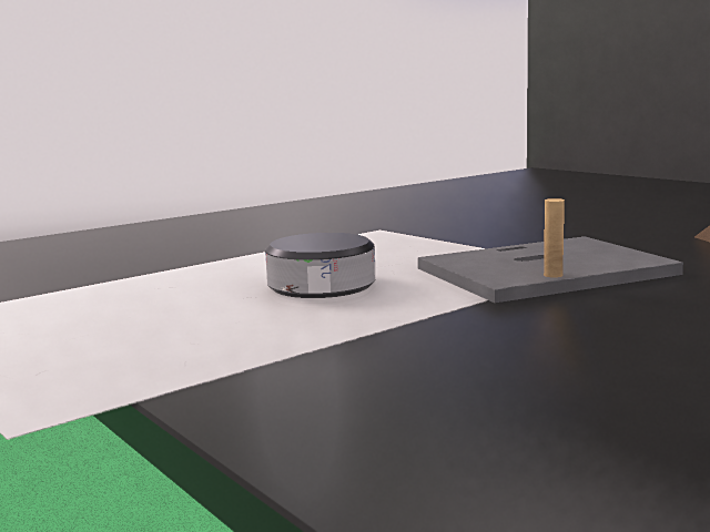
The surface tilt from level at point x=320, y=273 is 90 deg.
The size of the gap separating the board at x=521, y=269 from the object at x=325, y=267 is 4.8 cm.
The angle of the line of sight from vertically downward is 77 deg.
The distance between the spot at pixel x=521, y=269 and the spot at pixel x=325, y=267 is 15.3 cm.
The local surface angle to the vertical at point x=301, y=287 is 1 deg.
